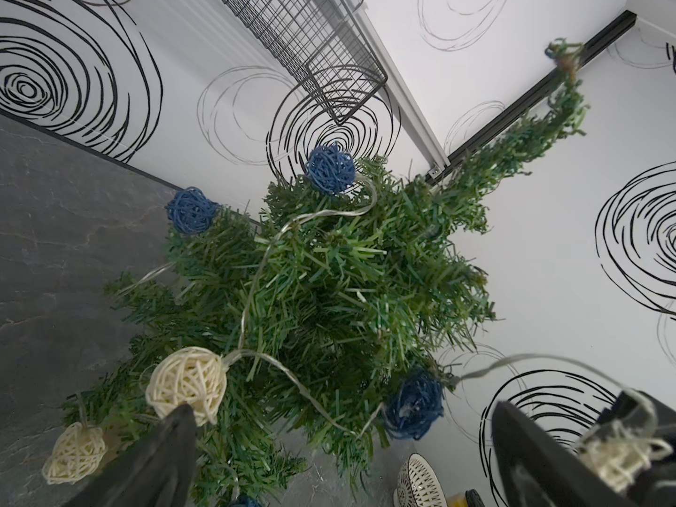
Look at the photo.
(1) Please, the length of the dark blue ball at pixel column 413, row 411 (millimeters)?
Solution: 39 mm
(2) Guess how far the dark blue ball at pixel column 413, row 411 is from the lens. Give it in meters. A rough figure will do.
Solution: 0.18 m
